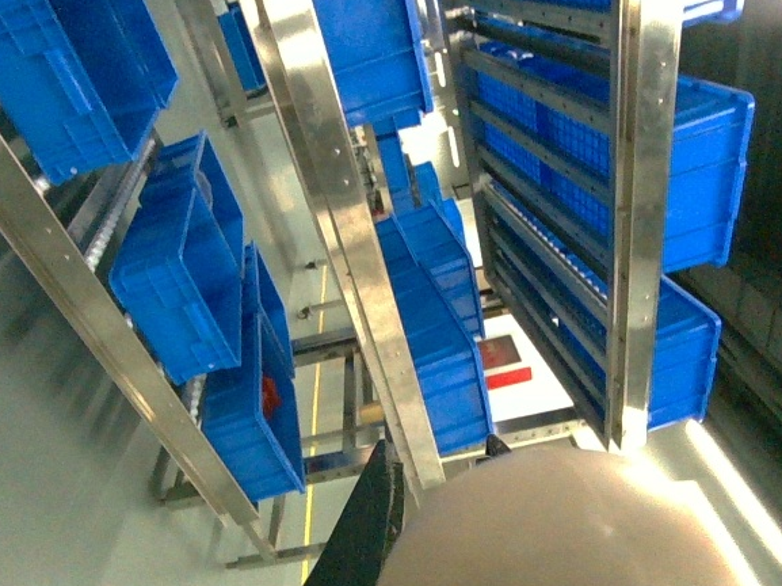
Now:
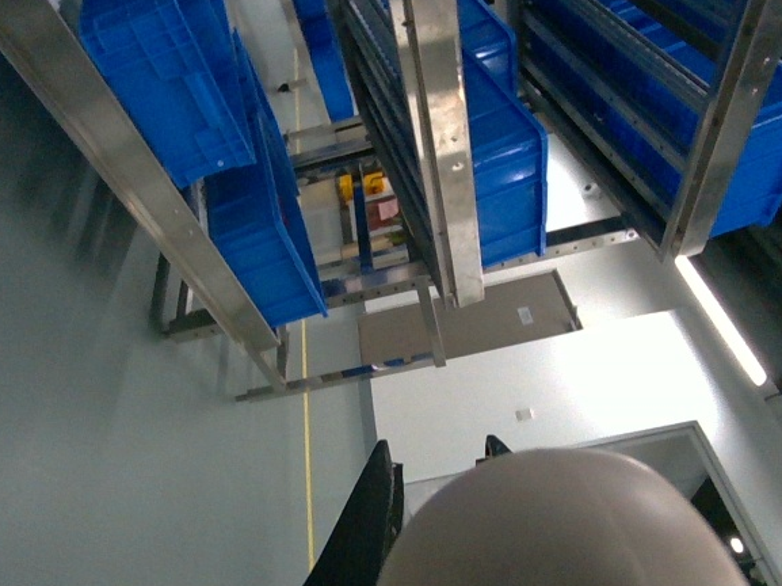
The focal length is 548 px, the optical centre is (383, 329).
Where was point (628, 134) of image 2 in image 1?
[574, 336]
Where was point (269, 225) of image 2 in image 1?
[248, 415]
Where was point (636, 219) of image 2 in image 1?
[585, 410]
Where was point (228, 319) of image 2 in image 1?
[212, 493]
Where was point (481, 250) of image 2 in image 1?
[436, 439]
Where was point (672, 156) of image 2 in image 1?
[601, 360]
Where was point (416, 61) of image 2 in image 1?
[358, 300]
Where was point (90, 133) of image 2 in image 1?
[106, 347]
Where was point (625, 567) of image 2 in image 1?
on the gripper
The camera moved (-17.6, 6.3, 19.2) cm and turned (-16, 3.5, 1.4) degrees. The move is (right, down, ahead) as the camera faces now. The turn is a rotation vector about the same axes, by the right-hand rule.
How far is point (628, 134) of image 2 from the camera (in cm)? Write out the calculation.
Match in image 1: (574, 336)
Lens distortion: small
With the camera's turn undone = (574, 336) rotated by (16, -3.5, -1.4) degrees = (542, 176)
Parallax in x = 542 - 628 = -86 px
Pixels from centre = 542 - 383 = 159 px
Depth = (focal length * move right - pixels from centre * move ahead) / parallax = (548 * (-17.6) - 159 * 19.2) / (-86) = (-9644.8 - 3052.8) / (-86) = -12697.6 / (-86) = 147.6 cm
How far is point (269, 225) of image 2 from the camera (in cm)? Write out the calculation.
Match in image 1: (248, 415)
Lens distortion: small
With the camera's turn undone = (248, 415) rotated by (16, -3.5, -1.4) degrees = (213, 265)
Parallax in x = 213 - 269 = -56 px
Pixels from centre = 213 - 383 = -170 px
Depth = (focal length * move right - pixels from centre * move ahead) / parallax = (548 * (-17.6) - (-170) * 19.2) / (-56) = (-9644.8 - (-3264)) / (-56) = -6380.8 / (-56) = 113.9 cm
